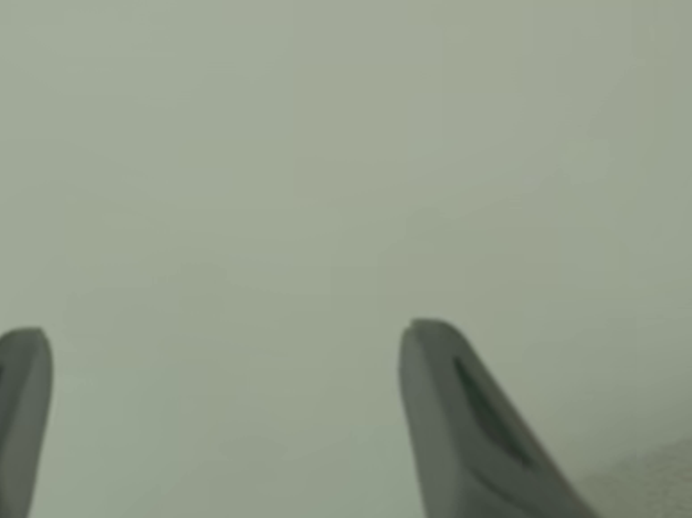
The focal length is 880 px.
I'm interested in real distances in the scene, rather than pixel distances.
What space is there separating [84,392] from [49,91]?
146mm

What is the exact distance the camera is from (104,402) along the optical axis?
1.373 ft

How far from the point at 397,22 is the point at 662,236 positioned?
161mm

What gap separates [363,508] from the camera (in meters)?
0.467

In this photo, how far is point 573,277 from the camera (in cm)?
43.8

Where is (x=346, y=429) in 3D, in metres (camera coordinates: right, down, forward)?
(0.000, 0.086, 0.447)

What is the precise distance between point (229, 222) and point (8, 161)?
10.1 centimetres

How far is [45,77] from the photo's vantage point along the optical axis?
36.0 cm

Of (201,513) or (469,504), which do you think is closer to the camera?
(469,504)

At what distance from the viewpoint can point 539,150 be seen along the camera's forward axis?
41.2 cm

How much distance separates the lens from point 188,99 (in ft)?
1.230

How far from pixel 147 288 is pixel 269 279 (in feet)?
0.185

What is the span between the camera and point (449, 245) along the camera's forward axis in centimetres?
42.0

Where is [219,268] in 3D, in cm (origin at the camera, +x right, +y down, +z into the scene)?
(-5.8, 0.4, 40.4)

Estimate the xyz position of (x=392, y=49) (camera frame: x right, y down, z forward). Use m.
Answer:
(0.018, -0.087, 0.384)

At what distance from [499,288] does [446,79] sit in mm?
103

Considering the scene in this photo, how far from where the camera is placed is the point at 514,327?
0.442 meters

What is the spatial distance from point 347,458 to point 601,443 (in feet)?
0.424

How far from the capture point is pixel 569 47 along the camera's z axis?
0.398 metres
